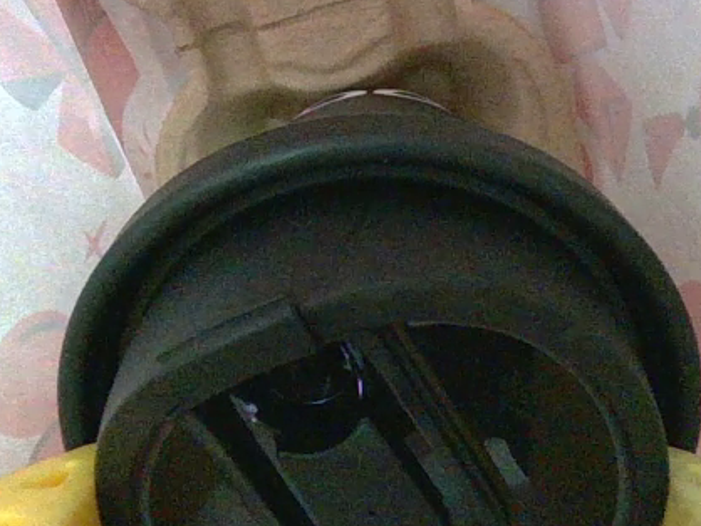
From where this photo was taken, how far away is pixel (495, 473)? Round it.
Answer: ~8cm
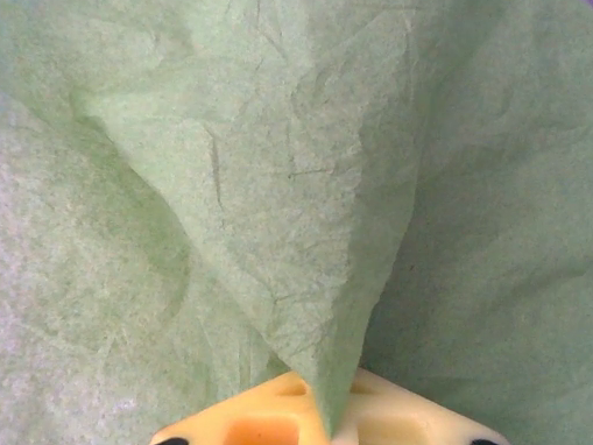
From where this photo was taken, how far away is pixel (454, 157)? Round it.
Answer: ~12cm
